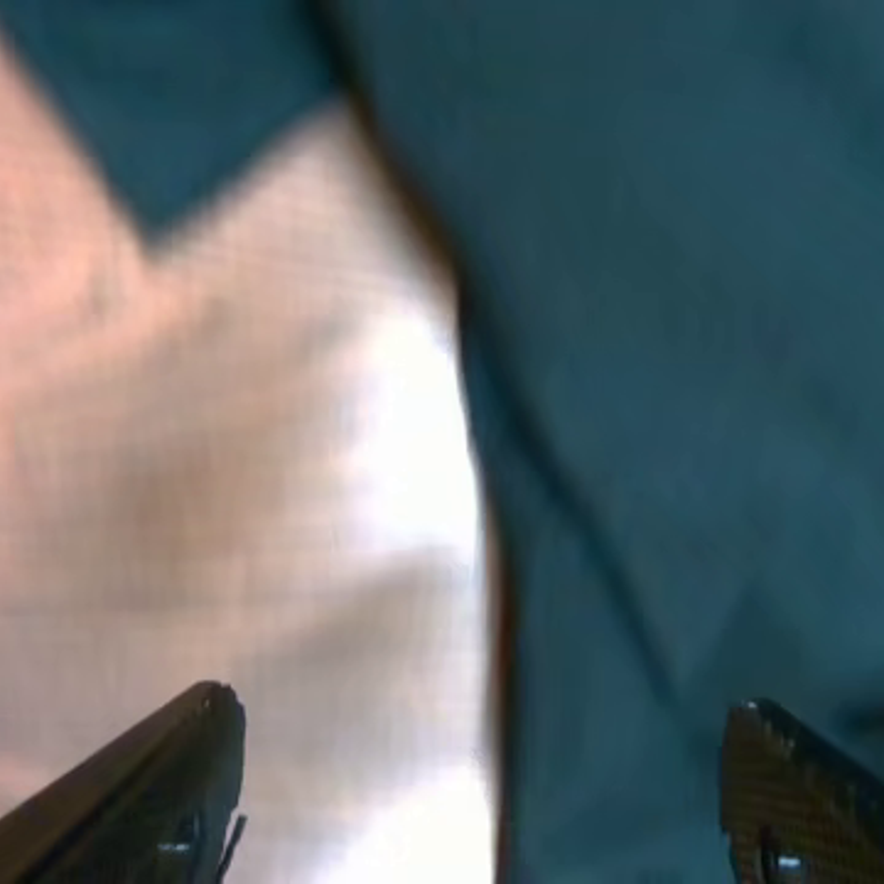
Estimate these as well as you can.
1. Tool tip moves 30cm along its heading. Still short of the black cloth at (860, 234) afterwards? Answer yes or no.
No.
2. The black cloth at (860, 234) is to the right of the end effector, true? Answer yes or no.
Yes.
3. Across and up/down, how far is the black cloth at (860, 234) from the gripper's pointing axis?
11.3cm right, 2.4cm up.
